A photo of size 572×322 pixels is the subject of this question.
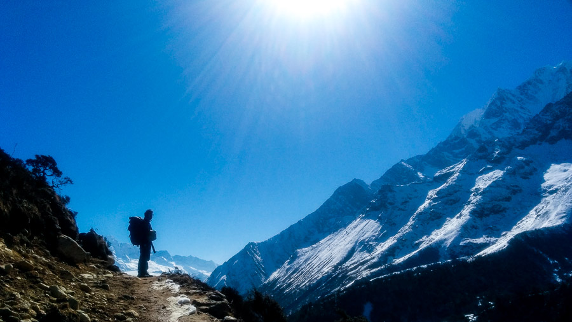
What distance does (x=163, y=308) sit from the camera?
11.4 metres

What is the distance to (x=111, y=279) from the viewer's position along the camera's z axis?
1407 centimetres

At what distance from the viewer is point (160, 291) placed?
14.3 meters

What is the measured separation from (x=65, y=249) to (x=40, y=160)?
119 ft

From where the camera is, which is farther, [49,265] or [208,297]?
[208,297]

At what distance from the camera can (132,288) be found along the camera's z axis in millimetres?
13695

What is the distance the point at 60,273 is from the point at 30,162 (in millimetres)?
38679

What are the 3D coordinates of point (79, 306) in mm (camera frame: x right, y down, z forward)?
(-5776, 4055, 8398)

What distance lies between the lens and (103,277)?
1355 centimetres

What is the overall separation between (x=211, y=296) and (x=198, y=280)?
18.1 feet

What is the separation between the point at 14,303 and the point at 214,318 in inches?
237

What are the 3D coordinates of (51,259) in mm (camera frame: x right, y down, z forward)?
(-9082, 3808, 11664)

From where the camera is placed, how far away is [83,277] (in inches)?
462

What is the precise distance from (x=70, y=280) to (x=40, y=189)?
1008 centimetres

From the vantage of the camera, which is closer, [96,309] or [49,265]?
[96,309]

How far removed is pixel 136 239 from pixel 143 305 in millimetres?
12139

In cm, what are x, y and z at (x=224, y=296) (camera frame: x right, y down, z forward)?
(-300, 654, 1456)

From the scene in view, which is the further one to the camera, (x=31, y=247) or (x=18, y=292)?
(x=31, y=247)

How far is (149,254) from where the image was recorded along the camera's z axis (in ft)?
74.0

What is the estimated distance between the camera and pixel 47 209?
15.2 m

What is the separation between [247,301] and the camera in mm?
16500

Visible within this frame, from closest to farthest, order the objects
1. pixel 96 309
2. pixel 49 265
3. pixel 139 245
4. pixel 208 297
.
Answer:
pixel 96 309 < pixel 49 265 < pixel 208 297 < pixel 139 245

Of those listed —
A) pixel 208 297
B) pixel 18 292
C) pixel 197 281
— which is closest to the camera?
pixel 18 292
